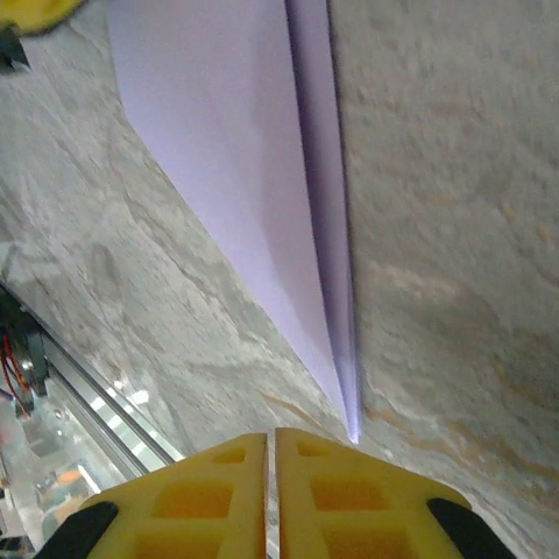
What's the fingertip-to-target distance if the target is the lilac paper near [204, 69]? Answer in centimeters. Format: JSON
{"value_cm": 10.3}
